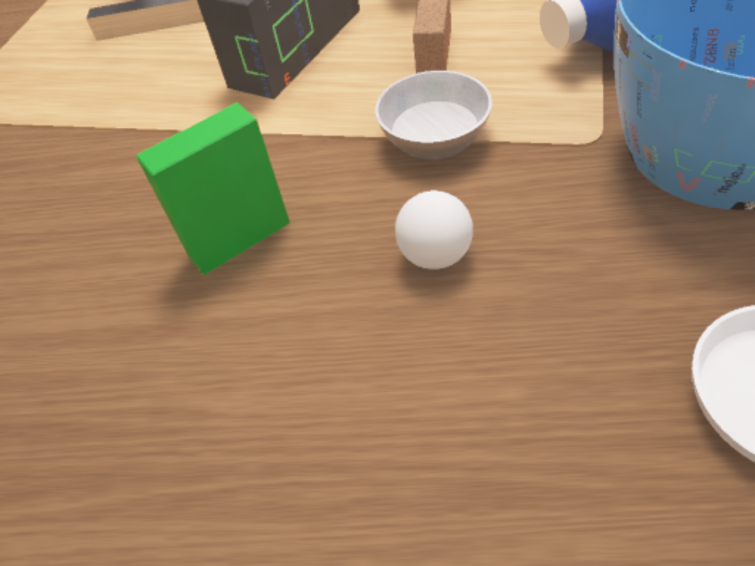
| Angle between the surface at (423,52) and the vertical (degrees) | 0 deg |
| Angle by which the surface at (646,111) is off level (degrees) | 80 deg |
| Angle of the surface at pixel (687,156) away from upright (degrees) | 14 deg |
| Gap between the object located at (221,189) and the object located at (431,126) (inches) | 2.9 inches |
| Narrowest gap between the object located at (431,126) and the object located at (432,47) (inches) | 1.0 inches |
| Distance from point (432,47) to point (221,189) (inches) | 7.3 inches |
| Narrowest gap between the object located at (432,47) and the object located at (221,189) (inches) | 5.7 inches |
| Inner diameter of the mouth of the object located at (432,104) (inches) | 2.6 inches |
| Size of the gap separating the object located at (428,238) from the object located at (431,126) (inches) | 1.7 inches |
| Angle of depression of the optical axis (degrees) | 50 deg |
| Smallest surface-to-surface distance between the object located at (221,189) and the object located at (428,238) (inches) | 2.7 inches |
